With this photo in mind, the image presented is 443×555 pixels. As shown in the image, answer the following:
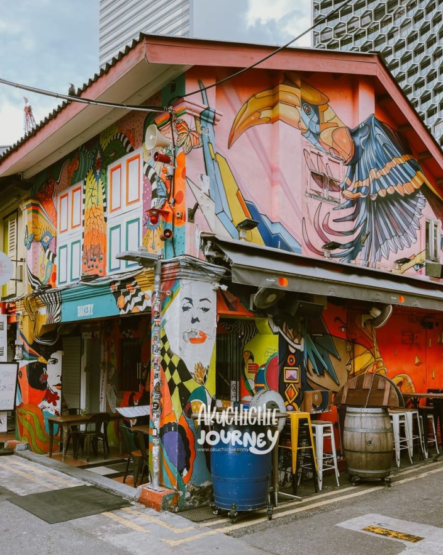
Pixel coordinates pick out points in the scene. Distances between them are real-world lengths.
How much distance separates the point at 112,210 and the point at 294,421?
4480 mm

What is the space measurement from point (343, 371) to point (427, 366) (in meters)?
3.39

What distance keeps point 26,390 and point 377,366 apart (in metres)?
6.83

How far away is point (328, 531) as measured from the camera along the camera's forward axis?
6.00 m

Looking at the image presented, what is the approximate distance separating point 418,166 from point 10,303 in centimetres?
954

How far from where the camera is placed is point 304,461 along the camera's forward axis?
27.2 ft

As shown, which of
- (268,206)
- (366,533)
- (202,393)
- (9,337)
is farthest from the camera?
(9,337)

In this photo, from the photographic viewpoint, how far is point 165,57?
7235mm

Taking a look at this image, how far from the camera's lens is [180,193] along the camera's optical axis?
24.2 feet

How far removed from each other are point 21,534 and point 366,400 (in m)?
5.08

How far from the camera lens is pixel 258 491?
631cm

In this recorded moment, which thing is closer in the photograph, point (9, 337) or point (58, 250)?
point (58, 250)

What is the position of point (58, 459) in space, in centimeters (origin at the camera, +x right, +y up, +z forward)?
(-294, -329, 994)

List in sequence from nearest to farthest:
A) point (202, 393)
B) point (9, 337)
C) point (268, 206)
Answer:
point (202, 393), point (268, 206), point (9, 337)

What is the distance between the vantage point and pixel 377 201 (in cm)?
1099

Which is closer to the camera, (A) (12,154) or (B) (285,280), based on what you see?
(B) (285,280)

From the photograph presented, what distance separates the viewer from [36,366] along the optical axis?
1081 centimetres

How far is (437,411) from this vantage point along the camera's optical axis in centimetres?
1034

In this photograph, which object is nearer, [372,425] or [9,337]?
[372,425]

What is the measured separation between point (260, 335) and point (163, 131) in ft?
10.8

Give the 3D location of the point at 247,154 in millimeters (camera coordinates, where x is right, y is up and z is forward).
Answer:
(406, 1915, 8490)

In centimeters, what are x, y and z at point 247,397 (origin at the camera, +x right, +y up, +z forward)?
(39, -180, 823)

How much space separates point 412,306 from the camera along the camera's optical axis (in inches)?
372
